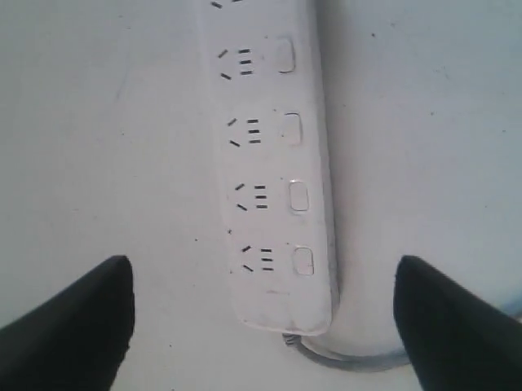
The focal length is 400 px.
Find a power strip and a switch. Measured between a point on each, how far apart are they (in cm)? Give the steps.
Power strip: at (262, 56), depth ≈ 23.2 cm
Switch: at (303, 257), depth ≈ 24.4 cm
Difference across the image ≈ 12.1 cm
Depth difference = 24.4 − 23.2 = 1.2 cm
Distance = √(difference across the image² + depth difference²) = √(12.1² + 1.2²) = 12.2 cm
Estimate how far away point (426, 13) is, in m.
0.226
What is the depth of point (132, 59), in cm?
31.3
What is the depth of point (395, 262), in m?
0.255
